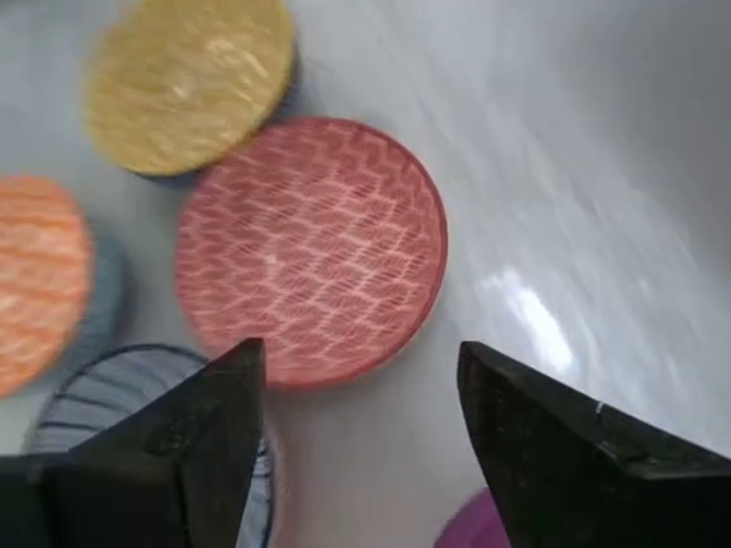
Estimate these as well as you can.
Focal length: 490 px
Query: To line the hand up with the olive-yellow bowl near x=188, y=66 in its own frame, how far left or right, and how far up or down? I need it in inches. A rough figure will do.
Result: left 3, then up 3
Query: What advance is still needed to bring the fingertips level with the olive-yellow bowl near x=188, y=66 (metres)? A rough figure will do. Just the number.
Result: 0.20
